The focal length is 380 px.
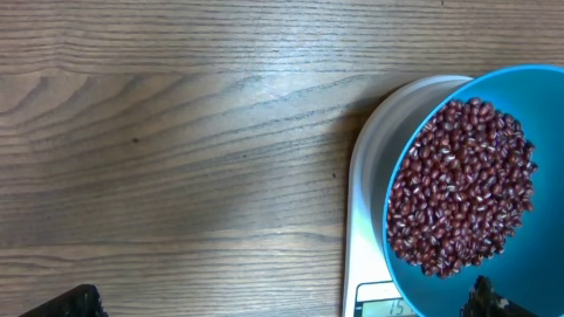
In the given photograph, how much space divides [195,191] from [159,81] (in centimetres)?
8.5

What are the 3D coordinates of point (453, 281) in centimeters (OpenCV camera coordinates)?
(12.7, 9.1, 27.3)

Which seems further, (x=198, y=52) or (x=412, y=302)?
(x=198, y=52)

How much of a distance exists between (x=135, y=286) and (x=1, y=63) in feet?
0.60

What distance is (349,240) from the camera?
30.1 cm

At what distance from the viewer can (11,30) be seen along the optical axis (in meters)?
0.26

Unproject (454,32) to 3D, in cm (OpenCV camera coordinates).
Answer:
(13.9, -10.1, 30.4)

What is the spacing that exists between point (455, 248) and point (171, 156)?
0.22 m

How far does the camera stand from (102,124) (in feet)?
0.90

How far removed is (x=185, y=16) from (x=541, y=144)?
0.27 meters

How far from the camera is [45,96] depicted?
0.874 ft

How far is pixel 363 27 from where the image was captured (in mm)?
293

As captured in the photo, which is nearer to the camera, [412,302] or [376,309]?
[412,302]

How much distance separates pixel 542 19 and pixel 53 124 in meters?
0.39

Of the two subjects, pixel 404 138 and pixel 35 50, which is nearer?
pixel 404 138

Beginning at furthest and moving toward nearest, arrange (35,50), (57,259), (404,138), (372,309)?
1. (372,309)
2. (57,259)
3. (35,50)
4. (404,138)

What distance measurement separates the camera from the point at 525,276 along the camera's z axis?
10.37 inches

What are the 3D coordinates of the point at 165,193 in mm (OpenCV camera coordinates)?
(-88, 27, 288)

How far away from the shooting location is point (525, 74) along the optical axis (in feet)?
0.69

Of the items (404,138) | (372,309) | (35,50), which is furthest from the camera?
(372,309)

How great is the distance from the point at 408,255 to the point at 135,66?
23.8 cm

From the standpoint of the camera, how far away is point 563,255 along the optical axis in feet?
0.84

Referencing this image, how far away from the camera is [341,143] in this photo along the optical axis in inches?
11.93
